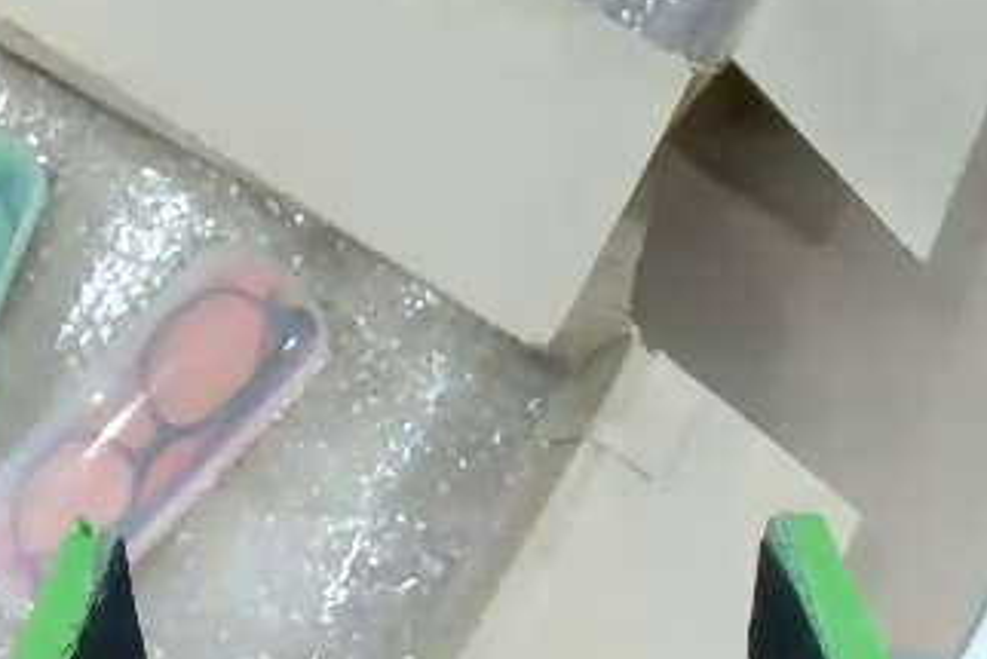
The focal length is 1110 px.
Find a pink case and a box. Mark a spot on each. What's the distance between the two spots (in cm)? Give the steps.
Pink case: pixel (228, 347), depth: about 42.5 cm
Box: pixel (875, 19), depth: about 37.0 cm
Difference across the image: about 26.6 cm
Depth difference = 42.5 - 37.0 = 5.5 cm
Total distance = sqrt(difference across the image^2 + depth difference^2) = sqrt(26.6^2 + 5.5^2) = 27.2 cm
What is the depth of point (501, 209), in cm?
32.8
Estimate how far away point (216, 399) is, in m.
0.421
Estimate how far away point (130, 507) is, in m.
0.408
